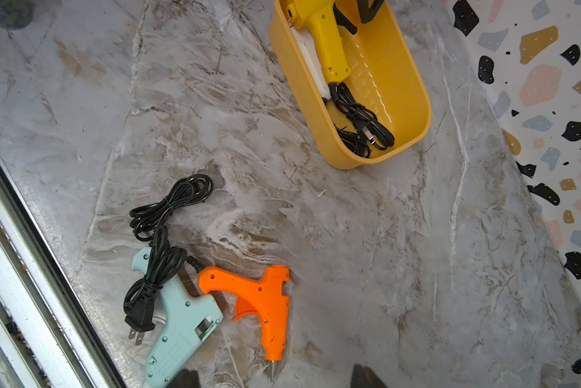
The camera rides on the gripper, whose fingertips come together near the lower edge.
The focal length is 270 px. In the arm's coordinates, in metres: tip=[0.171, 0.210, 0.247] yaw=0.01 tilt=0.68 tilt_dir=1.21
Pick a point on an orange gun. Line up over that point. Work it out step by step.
Orange gun: pixel (262, 301)
Going straight down, the gripper lands at: (221, 308)
Gap right in the picture ≈ 0.044 m
Gap up in the picture ≈ 0.009 m
Picture right, in the arm's axes = (cos(yaw), sin(yaw)) = (cos(0.01), sin(0.01)) = (1.000, 0.010)
Picture up, in the arm's axes = (-sin(yaw), cos(yaw)) = (-0.010, 1.000)
Move = gap right × picture right + gap up × picture up = 0.044 × (1.000, 0.010) + 0.009 × (-0.010, 1.000) = (0.044, 0.009) m
Target = tip + move = (0.171, 0.210) + (0.044, 0.009) = (0.215, 0.219) m
Distance to move = √(0.044² + 0.009²) = 0.045 m
Lined up already (within 0.02 m)? 0.045 ≥ 0.02, so no
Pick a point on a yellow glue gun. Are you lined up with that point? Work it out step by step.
Yellow glue gun: pixel (310, 8)
Going straight down, the gripper lands at: (221, 308)
Gap right in the picture ≈ 0.078 m
Gap up in the picture ≈ 0.317 m
Picture right, in the arm's axes = (cos(yaw), sin(yaw)) = (cos(0.01), sin(0.01)) = (1.000, 0.010)
Picture up, in the arm's axes = (-sin(yaw), cos(yaw)) = (-0.010, 1.000)
Move = gap right × picture right + gap up × picture up = 0.078 × (1.000, 0.010) + 0.317 × (-0.010, 1.000) = (0.075, 0.318) m
Target = tip + move = (0.171, 0.210) + (0.075, 0.318) = (0.246, 0.528) m
Distance to move = √(0.075² + 0.318²) = 0.327 m
Lined up (within 0.02 m)? 0.327 ≥ 0.02, so no
